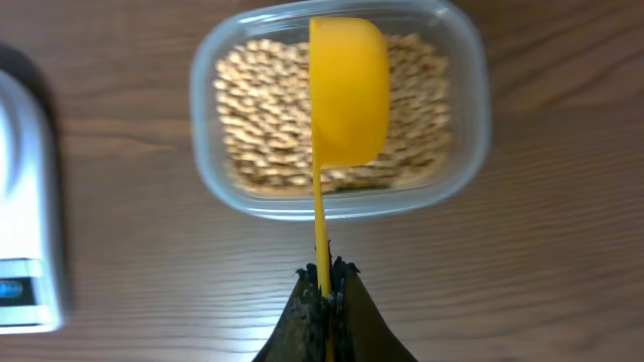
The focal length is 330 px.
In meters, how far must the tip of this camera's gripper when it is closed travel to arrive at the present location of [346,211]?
0.09

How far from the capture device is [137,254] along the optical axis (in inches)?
10.41

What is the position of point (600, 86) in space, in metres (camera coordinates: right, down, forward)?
(0.207, -0.068, 0.238)

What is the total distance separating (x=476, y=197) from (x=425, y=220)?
4.2cm

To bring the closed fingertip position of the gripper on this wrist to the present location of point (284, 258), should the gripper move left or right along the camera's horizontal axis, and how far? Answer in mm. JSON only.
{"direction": "left", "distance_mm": 27}

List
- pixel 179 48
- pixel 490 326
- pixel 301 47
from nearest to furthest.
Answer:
pixel 301 47 → pixel 490 326 → pixel 179 48

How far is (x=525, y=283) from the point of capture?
9.44 inches

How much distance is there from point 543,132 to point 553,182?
3.8 cm

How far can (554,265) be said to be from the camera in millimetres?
238

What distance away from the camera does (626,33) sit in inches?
9.37

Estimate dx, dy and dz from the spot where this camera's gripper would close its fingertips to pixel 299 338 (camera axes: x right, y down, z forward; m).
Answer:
(-0.004, -0.004, -0.032)

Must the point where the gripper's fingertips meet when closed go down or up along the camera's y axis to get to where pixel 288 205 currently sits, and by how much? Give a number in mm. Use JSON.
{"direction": "up", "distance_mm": 20}

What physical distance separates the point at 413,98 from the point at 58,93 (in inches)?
11.18

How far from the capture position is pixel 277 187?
7.72 inches

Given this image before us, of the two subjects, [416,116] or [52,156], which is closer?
[416,116]

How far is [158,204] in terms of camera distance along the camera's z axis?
0.26 m

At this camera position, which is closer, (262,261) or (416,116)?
(416,116)

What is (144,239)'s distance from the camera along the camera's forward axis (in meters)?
0.26

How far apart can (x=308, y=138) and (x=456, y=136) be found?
87 millimetres

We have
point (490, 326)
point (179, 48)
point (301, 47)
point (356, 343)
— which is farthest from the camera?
point (179, 48)

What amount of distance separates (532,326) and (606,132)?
15.3 cm

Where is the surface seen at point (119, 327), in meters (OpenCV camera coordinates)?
(-0.164, 0.122, 0.266)

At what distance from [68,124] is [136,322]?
0.568 ft

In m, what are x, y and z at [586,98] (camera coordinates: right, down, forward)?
(0.197, -0.060, 0.239)

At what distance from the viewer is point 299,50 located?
0.656 ft

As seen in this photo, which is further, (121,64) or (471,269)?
(121,64)

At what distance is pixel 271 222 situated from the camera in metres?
0.26
